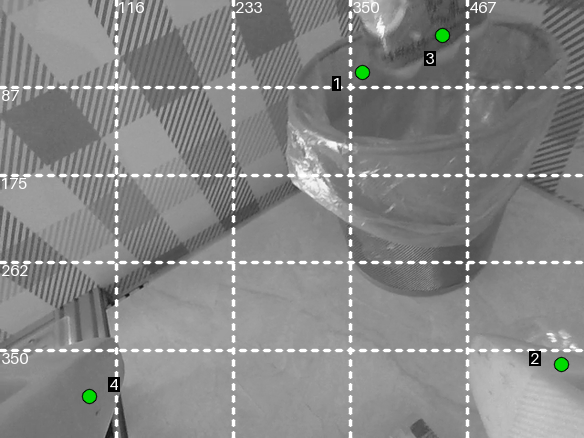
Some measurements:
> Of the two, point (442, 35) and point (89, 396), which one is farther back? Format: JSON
{"answer": "point (442, 35)"}
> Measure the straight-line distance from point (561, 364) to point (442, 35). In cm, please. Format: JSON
{"answer_cm": 17}
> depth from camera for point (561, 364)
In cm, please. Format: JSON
{"answer_cm": 7}
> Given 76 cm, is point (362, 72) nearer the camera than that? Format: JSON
{"answer": true}
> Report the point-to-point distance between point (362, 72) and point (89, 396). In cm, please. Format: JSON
{"answer_cm": 48}
